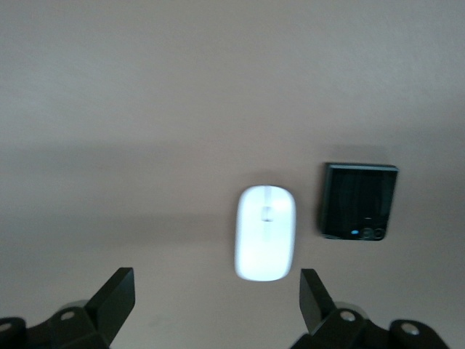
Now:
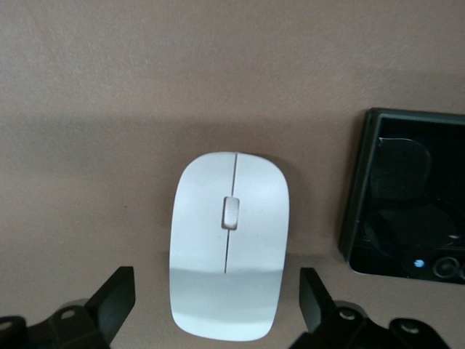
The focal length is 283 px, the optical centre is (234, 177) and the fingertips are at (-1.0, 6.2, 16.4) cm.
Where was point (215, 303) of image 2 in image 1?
[259, 260]
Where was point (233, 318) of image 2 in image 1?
[267, 268]
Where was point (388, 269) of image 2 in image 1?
[340, 236]
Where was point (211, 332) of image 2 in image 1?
[255, 277]
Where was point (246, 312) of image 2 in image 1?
[274, 264]
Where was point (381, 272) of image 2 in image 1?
[337, 237]
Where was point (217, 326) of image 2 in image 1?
[259, 273]
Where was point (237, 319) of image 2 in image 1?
[269, 268]
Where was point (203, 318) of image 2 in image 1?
[253, 268]
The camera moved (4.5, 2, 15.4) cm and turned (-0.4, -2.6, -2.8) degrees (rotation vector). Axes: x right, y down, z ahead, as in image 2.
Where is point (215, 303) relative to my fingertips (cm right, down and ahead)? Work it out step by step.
In image 1: (259, 260)
Lens distortion: small
Corrected for the turn = (259, 260) rotated by (0.4, 2.6, 2.8) degrees = (268, 260)
Disparity in x = 268 − 215 = 53 px
Pixels from centre = 268 − 234 = 34 px
Depth = (focal length × move right − pixels from centre × move ahead) / disparity = (283 × 4.5 − 34 × 15.4) / 53 = (1273.5 − 523.6) / 53 = 749.9 / 53 = 14.1 cm
Right of the camera = (x − centre x) × depth / focal length = (215 − 234) × 14.1 / 283 = -0.9 cm
Down from the camera = (y − centre y) × depth / focal length = (303 − 177) × 14.1 / 283 = 6.3 cm
From the fingertips = (right, down, depth) − fingertips = (-0.9, 6.3, 14.1) − (-1.0, 6.2, 16.4) = (0.1, 0.1, -2.3) cm
If I closed now, would that point be between the fingertips? yes
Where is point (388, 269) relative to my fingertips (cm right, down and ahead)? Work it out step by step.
In image 1: (340, 236)
Lens distortion: small
Corrected for the turn = (340, 236) rotated by (0.4, 2.6, 2.8) degrees = (352, 240)
Disparity in x = 352 − 388 = -36 px
Pixels from centre = 352 − 234 = 118 px
Depth = (focal length × move right − pixels from centre × move ahead) / disparity = (283 × 4.5 − 118 × 15.4) / (-36) = (1273.5 − 1817.2) / (-36) = -543.7 / (-36) = 15.1 cm
Right of the camera = (x − centre x) × depth / focal length = (388 − 234) × 15.1 / 283 = 8.2 cm
Down from the camera = (y − centre y) × depth / focal length = (269 − 177) × 15.1 / 283 = 4.9 cm
From the fingertips = (right, down, depth) − fingertips = (8.2, 4.9, 15.1) − (-1.0, 6.2, 16.4) = (9.2, -1.3, -1.3) cm
If I closed now, would that point be between the fingertips? no
